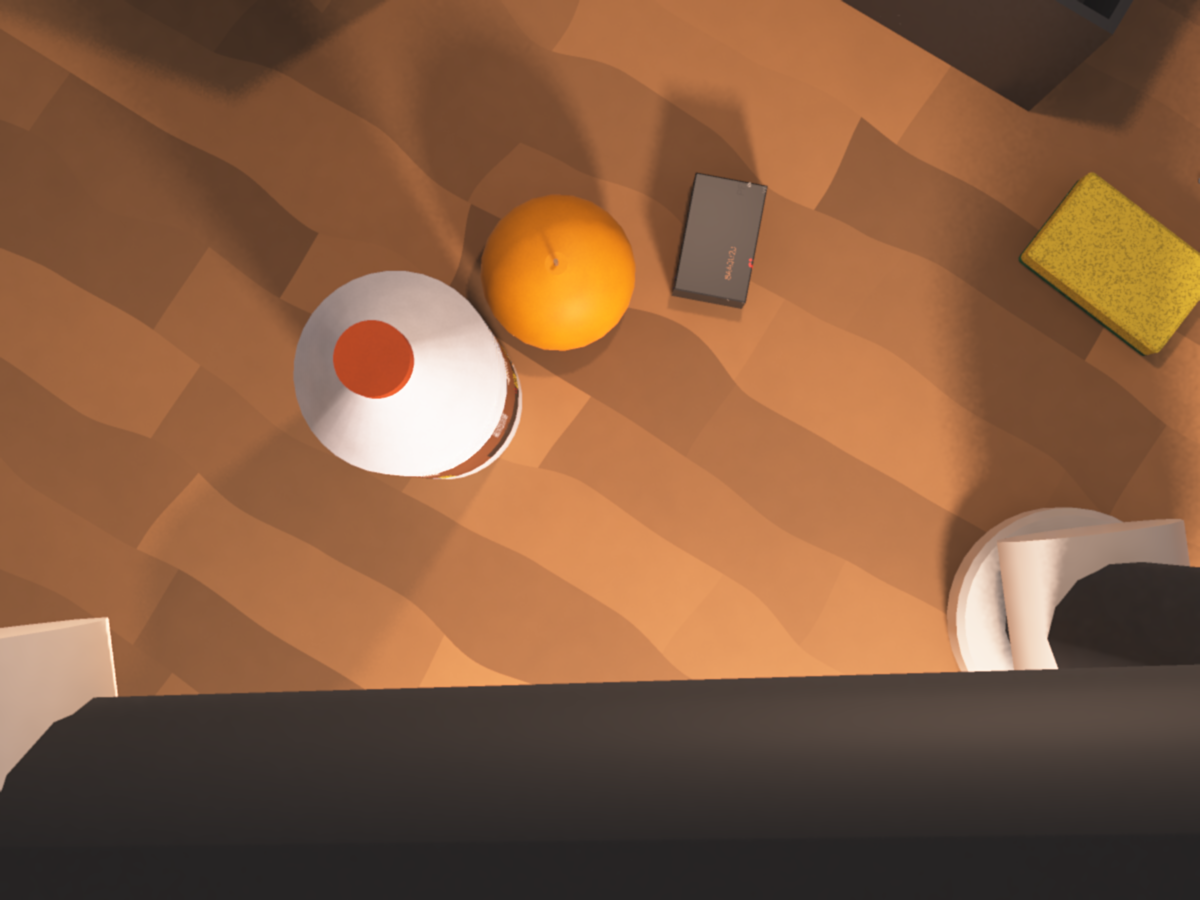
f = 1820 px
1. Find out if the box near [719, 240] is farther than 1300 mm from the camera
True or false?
false
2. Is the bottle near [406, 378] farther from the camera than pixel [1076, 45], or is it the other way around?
pixel [1076, 45]
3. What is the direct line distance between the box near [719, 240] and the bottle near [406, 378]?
320 mm
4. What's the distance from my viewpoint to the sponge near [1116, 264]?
990 mm
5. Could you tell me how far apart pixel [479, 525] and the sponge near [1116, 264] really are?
378 mm
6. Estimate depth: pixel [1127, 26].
1020 mm
